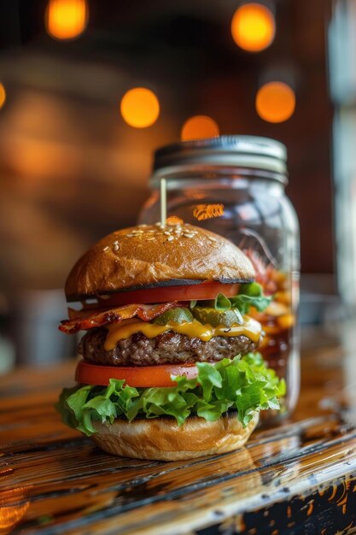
(1) Compute the depth of pixel 212,455 in camera coordinates. [cm]
Solution: 50.9 cm
(2) Would the bottom bun at 172,437 be farther from the viewpoint than the glass mason jar at 247,220?
Solution: No
(3) What's the depth of the top bun at 155,261 in this frame? [cm]
Solution: 49.6 cm
(4) How far is the melted cheese slice at 181,329 from me, looking through this camera? [cm]
Solution: 49.9 cm
